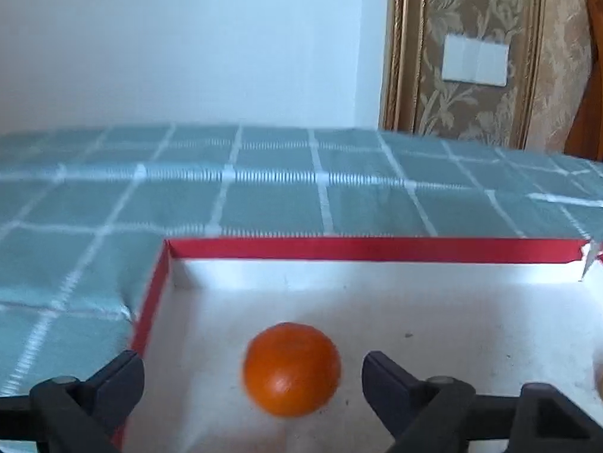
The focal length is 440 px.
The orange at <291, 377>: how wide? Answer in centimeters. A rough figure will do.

4 centimeters.

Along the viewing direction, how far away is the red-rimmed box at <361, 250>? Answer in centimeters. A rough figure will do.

26 centimeters.

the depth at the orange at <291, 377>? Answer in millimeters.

170 millimeters.

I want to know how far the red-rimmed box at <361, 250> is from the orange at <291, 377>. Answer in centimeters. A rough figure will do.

12 centimeters.

